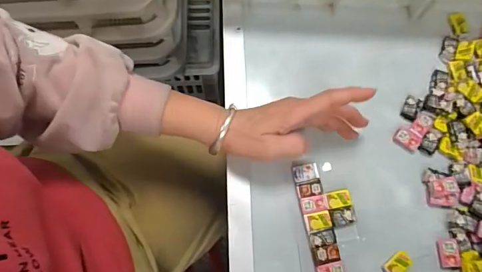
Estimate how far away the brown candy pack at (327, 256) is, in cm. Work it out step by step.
Edge pixels: (312, 257), (339, 251)
True span ~ 2.7 cm
Span in pixels = sqrt((339 - 312)**2 + (257 - 251)**2) = 28 px
Focal length ~ 370 px
Depth = focal length * true span / span in pixels = 370 * 2.7 / 28 = 35.7 cm
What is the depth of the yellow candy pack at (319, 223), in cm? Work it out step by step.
Edge pixels: (305, 225), (330, 218)
True span ~ 2.7 cm
Span in pixels = sqrt((330 - 305)**2 + (225 - 218)**2) = 26 px
Depth = focal length * true span / span in pixels = 370 * 2.7 / 26 = 38.4 cm
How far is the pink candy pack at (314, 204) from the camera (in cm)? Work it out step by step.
Edge pixels: (300, 206), (327, 201)
True span ~ 2.8 cm
Span in pixels = sqrt((327 - 300)**2 + (206 - 201)**2) = 27 px
Depth = focal length * true span / span in pixels = 370 * 2.8 / 27 = 38.4 cm
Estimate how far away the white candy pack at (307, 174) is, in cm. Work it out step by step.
Edge pixels: (292, 175), (317, 170)
True span ~ 2.7 cm
Span in pixels = sqrt((317 - 292)**2 + (175 - 170)**2) = 25 px
Depth = focal length * true span / span in pixels = 370 * 2.7 / 25 = 40.0 cm
